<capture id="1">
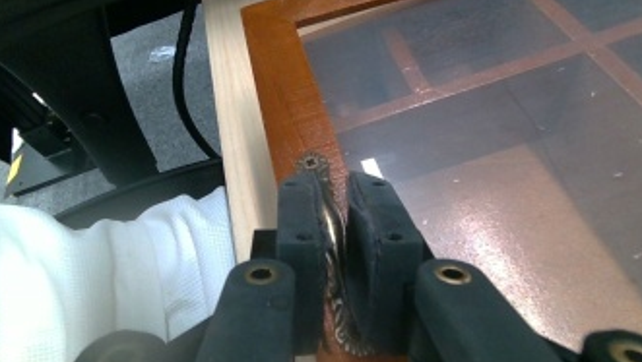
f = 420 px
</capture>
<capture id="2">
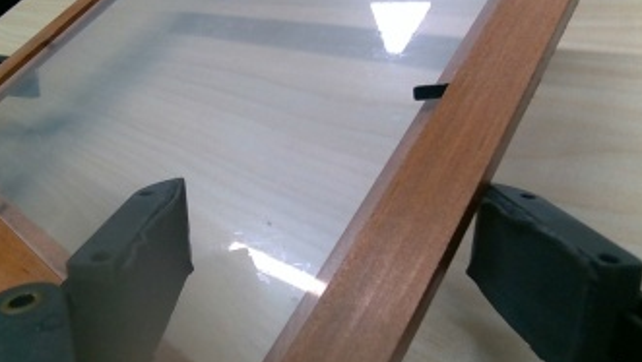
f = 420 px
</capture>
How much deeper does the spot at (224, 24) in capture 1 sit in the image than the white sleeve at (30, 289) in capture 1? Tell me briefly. Something like 10.2 cm.
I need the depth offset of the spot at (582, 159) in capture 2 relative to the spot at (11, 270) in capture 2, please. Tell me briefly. 3.5 cm behind.
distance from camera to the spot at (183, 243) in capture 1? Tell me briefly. Close to 30.2 cm.
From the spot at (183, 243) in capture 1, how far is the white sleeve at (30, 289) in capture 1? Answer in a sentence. I'd say 9.9 cm.
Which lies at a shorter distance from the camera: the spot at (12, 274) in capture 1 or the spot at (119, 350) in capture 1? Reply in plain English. The spot at (119, 350) in capture 1, by the look of it.
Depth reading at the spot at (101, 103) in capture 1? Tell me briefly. Somewhere near 39.7 cm.
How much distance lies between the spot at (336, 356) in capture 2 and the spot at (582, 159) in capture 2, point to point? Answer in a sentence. They're about 11.2 cm apart.
